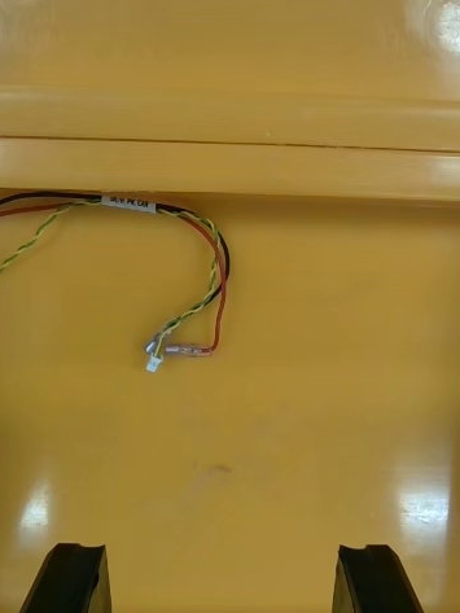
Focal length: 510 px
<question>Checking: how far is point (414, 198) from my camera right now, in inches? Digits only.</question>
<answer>6.5</answer>
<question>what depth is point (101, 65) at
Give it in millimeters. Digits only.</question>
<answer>211</answer>
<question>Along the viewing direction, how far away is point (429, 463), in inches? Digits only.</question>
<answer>10.5</answer>
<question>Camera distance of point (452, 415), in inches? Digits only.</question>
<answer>10.2</answer>
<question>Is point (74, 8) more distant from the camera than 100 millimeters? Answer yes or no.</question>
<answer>yes</answer>
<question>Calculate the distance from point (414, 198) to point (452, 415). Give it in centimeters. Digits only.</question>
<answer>14.1</answer>
